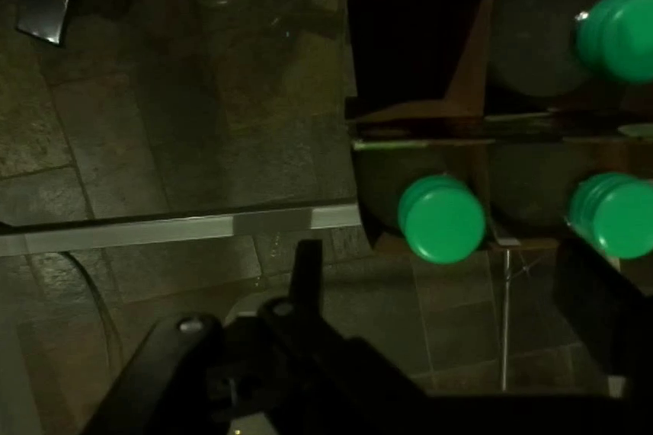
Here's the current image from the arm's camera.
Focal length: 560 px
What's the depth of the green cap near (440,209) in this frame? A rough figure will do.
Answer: 17 cm
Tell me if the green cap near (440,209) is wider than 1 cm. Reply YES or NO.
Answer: YES
